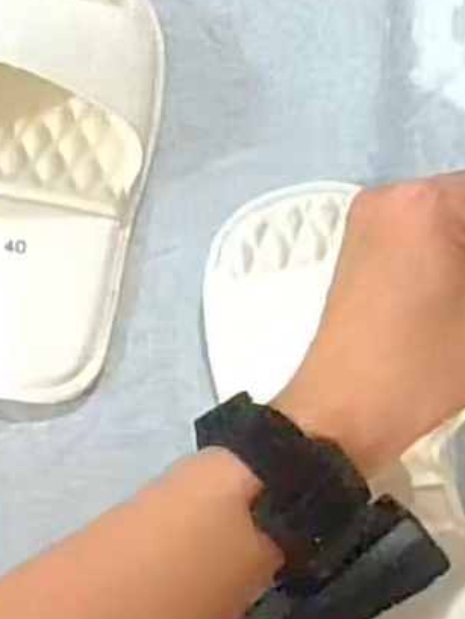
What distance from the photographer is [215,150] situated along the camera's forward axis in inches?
19.86

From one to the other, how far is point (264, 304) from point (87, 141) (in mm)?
116

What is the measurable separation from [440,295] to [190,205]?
180mm

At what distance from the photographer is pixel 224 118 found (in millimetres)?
514

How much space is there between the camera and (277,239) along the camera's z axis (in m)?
0.465

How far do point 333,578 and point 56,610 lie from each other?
100 mm

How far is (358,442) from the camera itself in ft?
1.094

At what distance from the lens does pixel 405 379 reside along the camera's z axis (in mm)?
336

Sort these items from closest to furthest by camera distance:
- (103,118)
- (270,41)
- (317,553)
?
(317,553)
(103,118)
(270,41)

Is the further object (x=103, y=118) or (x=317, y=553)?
(x=103, y=118)

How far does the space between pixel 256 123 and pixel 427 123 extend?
0.276ft

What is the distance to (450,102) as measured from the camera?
1.735 ft

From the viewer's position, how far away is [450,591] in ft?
1.314

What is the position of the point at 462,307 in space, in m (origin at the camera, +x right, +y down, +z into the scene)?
(0.073, 0.000, 0.338)

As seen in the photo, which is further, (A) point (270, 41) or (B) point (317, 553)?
(A) point (270, 41)

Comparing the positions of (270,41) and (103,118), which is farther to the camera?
(270,41)

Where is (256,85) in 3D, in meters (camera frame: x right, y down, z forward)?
(0.011, -0.113, 0.525)

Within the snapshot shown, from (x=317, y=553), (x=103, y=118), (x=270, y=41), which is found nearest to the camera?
(x=317, y=553)

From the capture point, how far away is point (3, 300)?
439 mm

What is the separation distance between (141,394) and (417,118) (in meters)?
0.201

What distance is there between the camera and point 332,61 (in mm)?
537

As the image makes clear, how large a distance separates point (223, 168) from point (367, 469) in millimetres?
211

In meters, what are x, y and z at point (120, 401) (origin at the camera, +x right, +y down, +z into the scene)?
(-0.049, 0.040, 0.439)
